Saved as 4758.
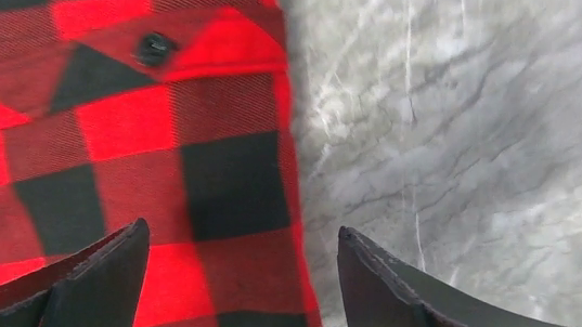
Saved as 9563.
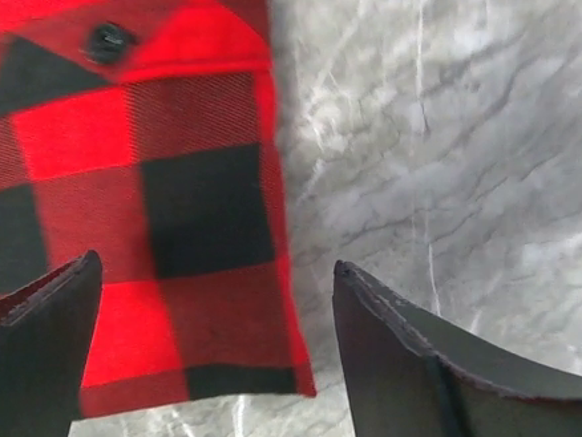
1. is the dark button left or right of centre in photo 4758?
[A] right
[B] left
[B]
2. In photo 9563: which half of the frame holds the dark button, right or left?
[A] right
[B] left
[B]
